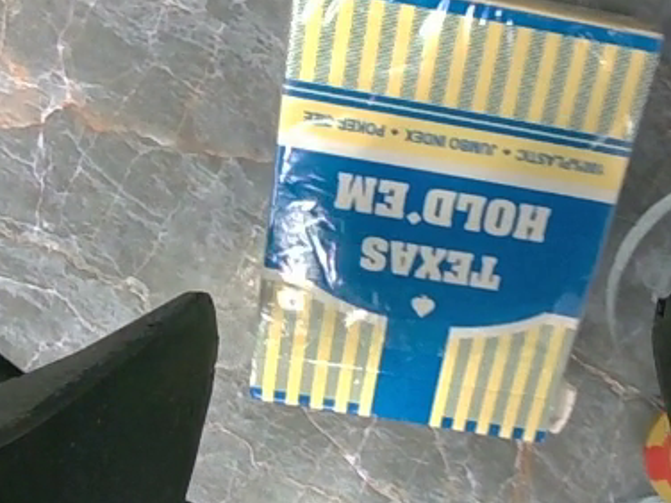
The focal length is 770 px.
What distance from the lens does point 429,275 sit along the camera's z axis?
152 millimetres

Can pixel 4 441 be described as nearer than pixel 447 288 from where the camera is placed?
Yes

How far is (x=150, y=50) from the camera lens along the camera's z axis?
0.161 meters

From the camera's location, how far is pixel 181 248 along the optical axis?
18.0 centimetres

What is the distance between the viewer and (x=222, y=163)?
0.170 metres

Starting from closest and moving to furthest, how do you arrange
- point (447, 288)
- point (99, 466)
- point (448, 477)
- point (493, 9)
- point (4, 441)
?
point (4, 441)
point (99, 466)
point (493, 9)
point (447, 288)
point (448, 477)

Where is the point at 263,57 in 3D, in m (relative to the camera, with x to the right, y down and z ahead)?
(-0.014, -0.039, 0.159)

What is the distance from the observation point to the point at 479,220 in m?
0.146

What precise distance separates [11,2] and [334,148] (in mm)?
73

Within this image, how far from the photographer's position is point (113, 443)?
0.110 metres

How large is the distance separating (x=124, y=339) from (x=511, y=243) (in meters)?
0.072

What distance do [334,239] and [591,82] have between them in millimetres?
57

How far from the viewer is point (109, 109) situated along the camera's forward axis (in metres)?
0.168

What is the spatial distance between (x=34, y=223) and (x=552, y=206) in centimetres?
11.4

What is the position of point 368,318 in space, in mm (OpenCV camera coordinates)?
(7, 13, 157)

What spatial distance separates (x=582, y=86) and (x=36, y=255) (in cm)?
12.6

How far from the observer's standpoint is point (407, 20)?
0.132 m

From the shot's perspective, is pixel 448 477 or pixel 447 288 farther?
pixel 448 477

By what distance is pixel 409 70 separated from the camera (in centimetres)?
13.5

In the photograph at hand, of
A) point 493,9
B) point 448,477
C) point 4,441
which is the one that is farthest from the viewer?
point 448,477

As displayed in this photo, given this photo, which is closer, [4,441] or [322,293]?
[4,441]

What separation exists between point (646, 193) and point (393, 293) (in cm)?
6.0

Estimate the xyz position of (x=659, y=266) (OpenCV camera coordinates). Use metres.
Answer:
(0.074, 0.004, 0.167)
